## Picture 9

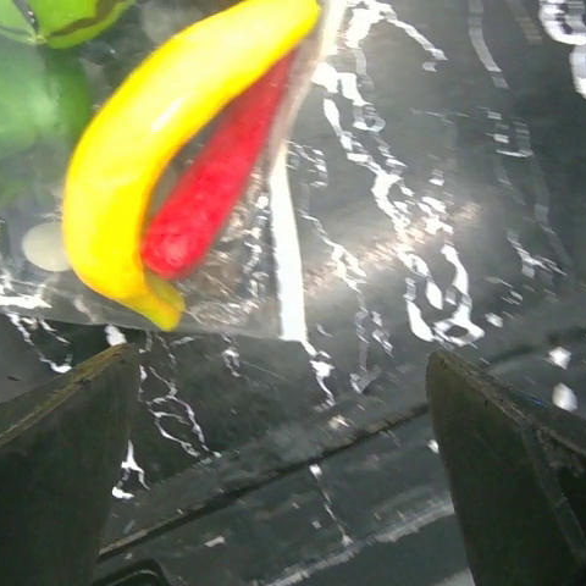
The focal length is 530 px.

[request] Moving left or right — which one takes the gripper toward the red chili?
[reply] left
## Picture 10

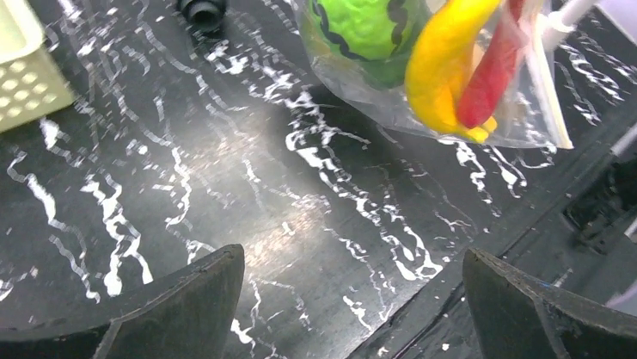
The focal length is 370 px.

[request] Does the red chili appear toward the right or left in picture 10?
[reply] right
